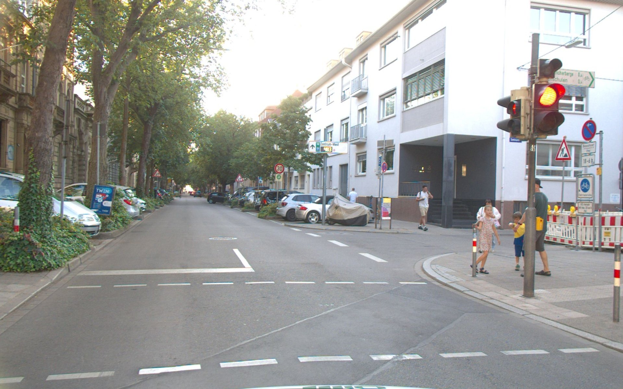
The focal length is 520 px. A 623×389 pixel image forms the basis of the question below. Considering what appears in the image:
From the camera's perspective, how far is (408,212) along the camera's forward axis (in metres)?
27.4

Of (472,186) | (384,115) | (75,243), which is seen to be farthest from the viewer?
(384,115)

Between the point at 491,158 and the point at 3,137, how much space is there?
23607 mm

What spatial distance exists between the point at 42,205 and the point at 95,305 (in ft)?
13.2

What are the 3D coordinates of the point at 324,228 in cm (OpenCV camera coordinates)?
(35, 147, 2198)

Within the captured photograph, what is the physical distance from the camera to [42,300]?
23.5 ft

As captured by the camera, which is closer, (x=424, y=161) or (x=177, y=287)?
(x=177, y=287)

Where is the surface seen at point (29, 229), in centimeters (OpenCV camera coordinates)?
(-537, 68, 977)

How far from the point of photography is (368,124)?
3376cm

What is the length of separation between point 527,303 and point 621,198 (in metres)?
19.6

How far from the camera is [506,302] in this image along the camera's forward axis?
7822mm

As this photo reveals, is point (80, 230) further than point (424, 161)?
No

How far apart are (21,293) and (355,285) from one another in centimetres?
497

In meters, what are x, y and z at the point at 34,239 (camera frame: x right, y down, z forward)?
(-4.85, 0.79, 9.02)

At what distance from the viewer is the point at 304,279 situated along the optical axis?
8976mm

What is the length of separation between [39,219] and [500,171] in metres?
19.7

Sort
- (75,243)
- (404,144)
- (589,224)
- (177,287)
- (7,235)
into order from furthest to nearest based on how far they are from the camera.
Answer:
(404,144), (589,224), (75,243), (7,235), (177,287)

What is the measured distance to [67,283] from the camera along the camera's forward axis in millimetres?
8589

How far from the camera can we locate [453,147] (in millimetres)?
23502

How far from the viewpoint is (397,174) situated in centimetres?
2896

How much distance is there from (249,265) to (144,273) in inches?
80.5

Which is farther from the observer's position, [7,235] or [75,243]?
[75,243]

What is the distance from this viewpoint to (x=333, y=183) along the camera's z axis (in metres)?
41.6
